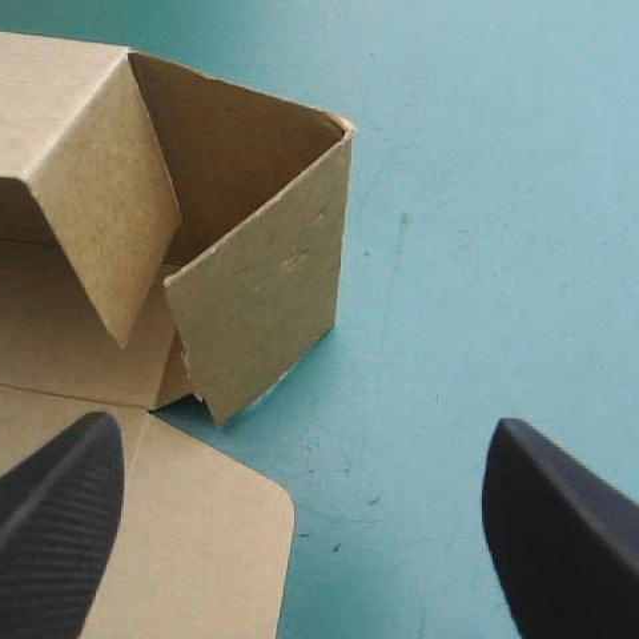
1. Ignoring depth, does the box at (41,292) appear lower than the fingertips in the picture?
No.
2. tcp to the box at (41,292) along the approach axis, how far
11.5 inches.
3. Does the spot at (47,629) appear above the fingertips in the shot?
No.
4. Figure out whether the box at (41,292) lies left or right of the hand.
Left.
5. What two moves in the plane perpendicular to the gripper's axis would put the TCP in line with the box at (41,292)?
Left: 6.5 inches / down: 3.1 inches.
